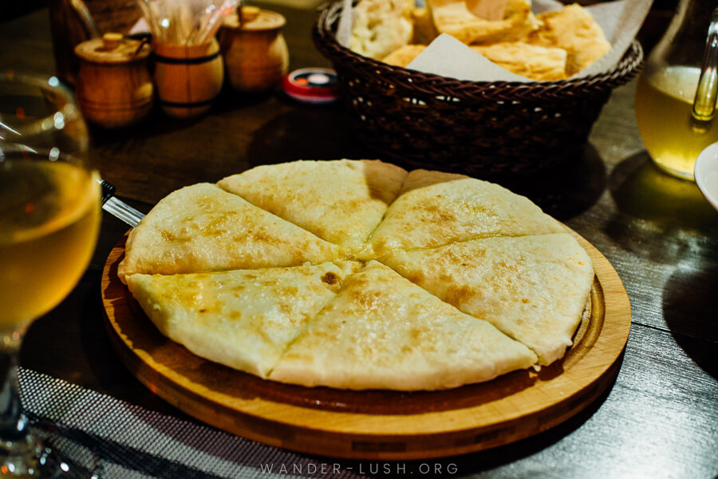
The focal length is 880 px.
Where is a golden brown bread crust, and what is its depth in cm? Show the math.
Location: (360, 294)
Endpoints: (120, 272), (586, 291)
Size in pixels = √((586 - 120)² + (291 - 272)²) = 466 px
Real size ≈ 29.1 cm
Distance from the camera = focal length × real size / size in pixels = 880 × 29.1 / 466 = 55.0 cm
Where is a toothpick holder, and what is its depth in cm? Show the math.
Location: (187, 77)
Endpoints: (183, 117), (191, 45)
Size in pixels = √((191 - 183)² + (117 - 45)²) = 72 px
Real size ≈ 6.4 cm
Distance from the camera = focal length × real size / size in pixels = 880 × 6.4 / 72 = 78.2 cm
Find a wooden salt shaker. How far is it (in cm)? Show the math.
Location: (113, 81)
Endpoints: (108, 33), (118, 127)
Size in pixels = √((118 - 108)² + (127 - 33)²) = 95 px
Real size ≈ 7.9 cm
Distance from the camera = focal length × real size / size in pixels = 880 × 7.9 / 95 = 73.2 cm
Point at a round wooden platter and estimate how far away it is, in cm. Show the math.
Location: (377, 409)
Endpoints: (130, 370), (605, 385)
Size in pixels = √((605 - 130)² + (385 - 370)²) = 475 px
Real size ≈ 27.2 cm
Distance from the camera = focal length × real size / size in pixels = 880 × 27.2 / 475 = 50.4 cm
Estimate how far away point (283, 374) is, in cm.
50.1
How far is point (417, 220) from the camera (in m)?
0.614
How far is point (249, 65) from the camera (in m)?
0.841
